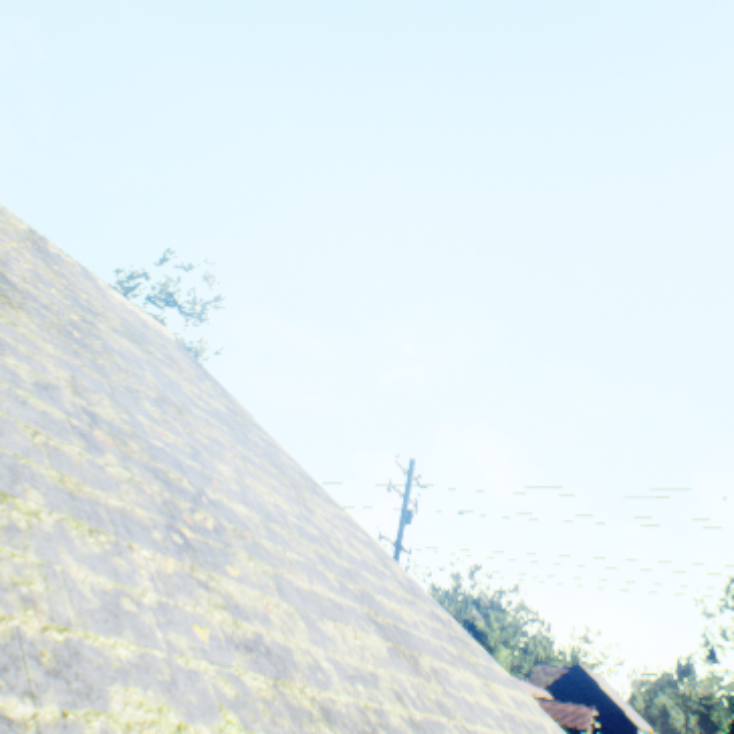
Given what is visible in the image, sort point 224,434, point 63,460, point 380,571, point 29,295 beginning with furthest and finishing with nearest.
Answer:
point 380,571
point 224,434
point 29,295
point 63,460

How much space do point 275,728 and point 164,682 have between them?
26.3 inches

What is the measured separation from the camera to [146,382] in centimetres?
613

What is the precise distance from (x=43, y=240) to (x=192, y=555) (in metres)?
5.00

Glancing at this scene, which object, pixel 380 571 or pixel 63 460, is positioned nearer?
pixel 63 460

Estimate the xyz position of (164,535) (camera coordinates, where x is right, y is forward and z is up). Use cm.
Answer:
(-113, 386, -92)

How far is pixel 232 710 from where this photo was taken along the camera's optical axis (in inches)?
119

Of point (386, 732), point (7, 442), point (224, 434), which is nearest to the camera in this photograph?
point (7, 442)

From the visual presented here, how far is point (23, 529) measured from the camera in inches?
112

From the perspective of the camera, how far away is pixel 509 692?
778cm

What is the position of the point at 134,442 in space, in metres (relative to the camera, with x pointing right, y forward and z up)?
(-1.58, 4.63, -0.48)

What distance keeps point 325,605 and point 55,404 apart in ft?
7.98

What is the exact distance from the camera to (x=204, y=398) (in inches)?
297

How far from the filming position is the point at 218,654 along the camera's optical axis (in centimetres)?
330

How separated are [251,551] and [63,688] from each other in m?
2.45

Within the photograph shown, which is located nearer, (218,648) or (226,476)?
(218,648)

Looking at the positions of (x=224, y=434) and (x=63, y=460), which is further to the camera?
(x=224, y=434)

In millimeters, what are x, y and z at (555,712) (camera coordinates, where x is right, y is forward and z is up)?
(12915, 45856, -22931)

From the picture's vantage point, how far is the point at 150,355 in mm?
7094

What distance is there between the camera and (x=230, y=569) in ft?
13.8

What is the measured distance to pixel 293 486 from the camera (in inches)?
295

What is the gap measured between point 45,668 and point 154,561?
118 cm

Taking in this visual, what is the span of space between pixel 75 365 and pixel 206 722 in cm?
299
